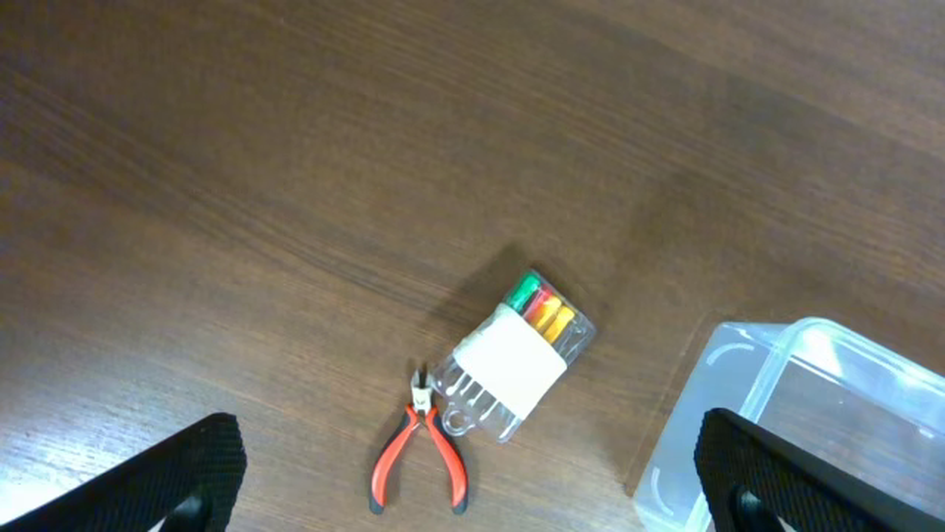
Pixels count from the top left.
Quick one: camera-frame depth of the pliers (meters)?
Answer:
Somewhere near 0.353 meters.
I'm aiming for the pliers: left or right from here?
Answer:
For the pliers, it's left.
